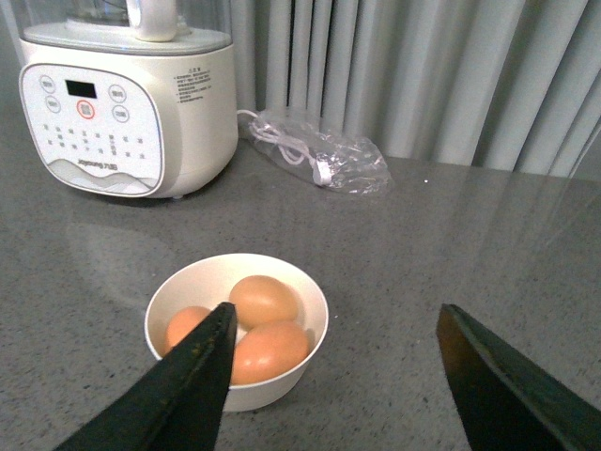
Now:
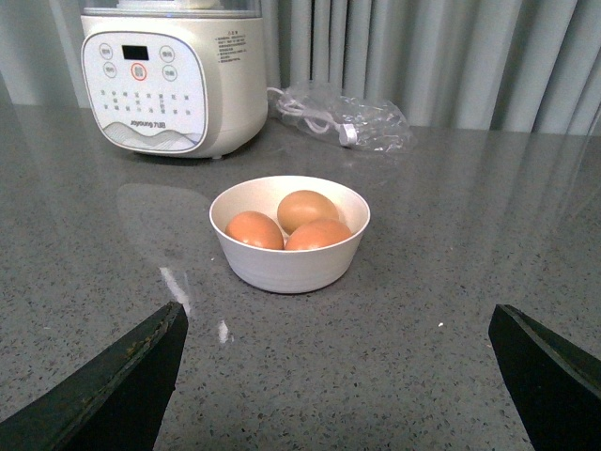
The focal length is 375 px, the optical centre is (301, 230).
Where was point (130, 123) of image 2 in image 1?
[77, 162]
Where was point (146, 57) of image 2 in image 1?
[93, 95]
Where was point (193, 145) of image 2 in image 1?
[149, 189]
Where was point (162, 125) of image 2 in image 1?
[114, 167]
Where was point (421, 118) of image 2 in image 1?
[402, 149]
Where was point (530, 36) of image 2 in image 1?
[517, 74]
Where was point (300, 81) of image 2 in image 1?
[276, 105]
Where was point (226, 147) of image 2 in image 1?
[188, 187]
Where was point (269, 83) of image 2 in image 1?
[241, 103]
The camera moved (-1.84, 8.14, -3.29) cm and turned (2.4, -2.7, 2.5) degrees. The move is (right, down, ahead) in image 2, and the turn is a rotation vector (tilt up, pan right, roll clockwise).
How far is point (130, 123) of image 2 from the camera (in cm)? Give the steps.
In image 1: (77, 162)
Lens distortion: small
Corrected for the turn = (77, 162) rotated by (-2.4, 2.7, -2.5) degrees = (99, 189)
Shift in y = 189 - 123 = 66 px
Pixels from centre = 189 - 230 = -41 px
Depth = (focal length × move down - pixels from centre × move ahead) / shift = (375 × 8.14 - (-41) × (-3.29)) / 66 = (3052.5 - 134.89) / 66 = 2917.61 / 66 = 44.2 cm
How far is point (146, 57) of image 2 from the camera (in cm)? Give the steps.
In image 1: (93, 95)
Lens distortion: small
Corrected for the turn = (93, 95) rotated by (-2.4, 2.7, -2.5) degrees = (113, 124)
Shift in y = 124 - 57 = 67 px
Pixels from centre = 124 - 230 = -106 px
Depth = (focal length × move down - pixels from centre × move ahead) / shift = (375 × 8.14 - (-106) × (-3.29)) / 67 = (3052.5 - 348.74) / 67 = 2703.76 / 67 = 40.4 cm
